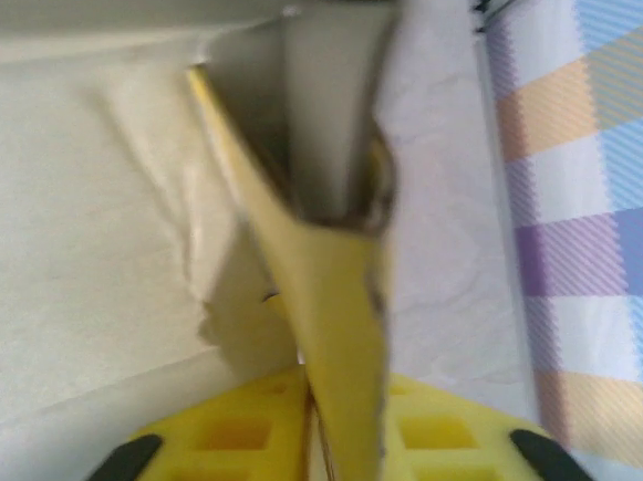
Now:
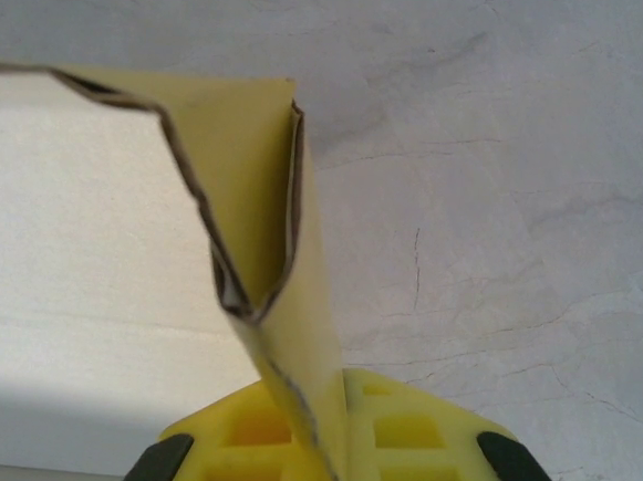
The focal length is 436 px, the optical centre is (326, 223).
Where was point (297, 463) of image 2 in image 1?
on the gripper
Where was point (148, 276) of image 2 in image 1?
[43, 453]
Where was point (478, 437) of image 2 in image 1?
on the gripper
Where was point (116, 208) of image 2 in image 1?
[15, 411]
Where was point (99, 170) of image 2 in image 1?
[0, 387]
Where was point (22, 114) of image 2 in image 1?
out of view
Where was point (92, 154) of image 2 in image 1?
out of view
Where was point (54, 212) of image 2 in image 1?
out of view
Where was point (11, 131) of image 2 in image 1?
out of view
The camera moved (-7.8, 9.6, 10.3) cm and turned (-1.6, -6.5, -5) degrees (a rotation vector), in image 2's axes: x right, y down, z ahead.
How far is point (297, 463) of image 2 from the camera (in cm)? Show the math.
Same point in image 1: it moves with the camera, so can't triangulate
Estimated depth ≈ 5.8 cm
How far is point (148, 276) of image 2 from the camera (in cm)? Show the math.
Same point in image 1: (43, 453)
Lens distortion: small
Corrected for the turn = (43, 453) rotated by (1.6, 6.5, 5) degrees = (95, 402)
Parallax in y = 402 - 276 = 126 px
Pixels from centre = 402 - 223 = 179 px
Depth = (focal length × move down - pixels from centre × move ahead) / parallax = (436 × 9.6 - 179 × 10.3) / 126 = (4185.6 - 1843.7) / 126 = 2341.9 / 126 = 18.6 cm
